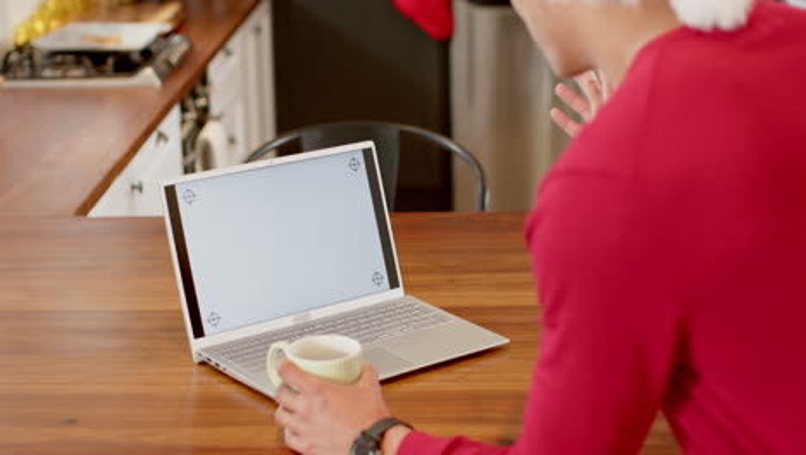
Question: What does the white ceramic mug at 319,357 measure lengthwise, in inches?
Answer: Probably 4.9 inches.

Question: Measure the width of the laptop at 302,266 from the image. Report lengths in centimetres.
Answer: 37.1 centimetres, roughly.

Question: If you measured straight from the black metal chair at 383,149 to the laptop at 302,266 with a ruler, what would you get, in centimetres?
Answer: Close to 109.0 centimetres.

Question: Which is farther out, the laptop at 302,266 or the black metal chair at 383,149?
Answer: It's the black metal chair.

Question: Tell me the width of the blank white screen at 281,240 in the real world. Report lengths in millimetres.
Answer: Around 270 millimetres across.

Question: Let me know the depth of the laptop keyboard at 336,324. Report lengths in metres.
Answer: Maybe 2.846 metres.

